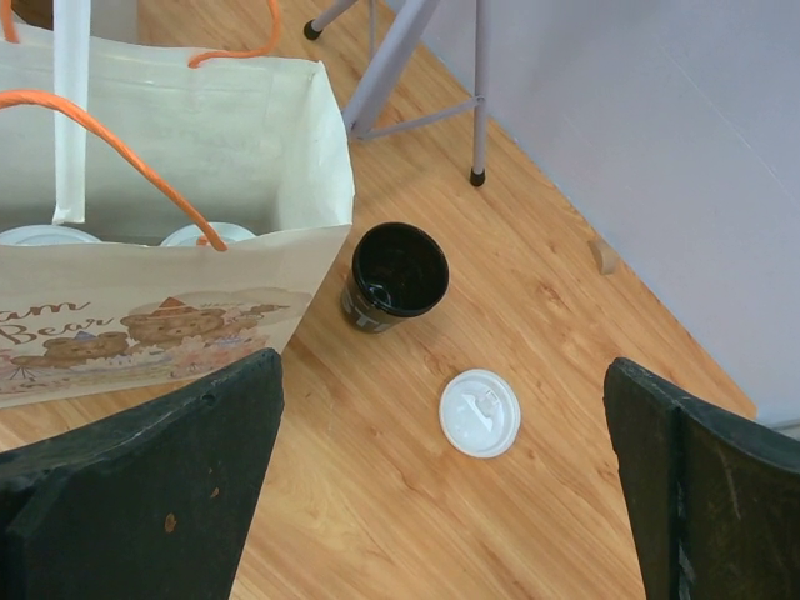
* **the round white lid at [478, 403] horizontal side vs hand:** right
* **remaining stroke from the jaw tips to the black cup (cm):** 28
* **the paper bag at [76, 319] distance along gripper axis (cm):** 9
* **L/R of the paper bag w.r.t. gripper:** left
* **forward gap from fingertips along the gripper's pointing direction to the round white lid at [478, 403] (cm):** 20
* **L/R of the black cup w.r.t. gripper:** left
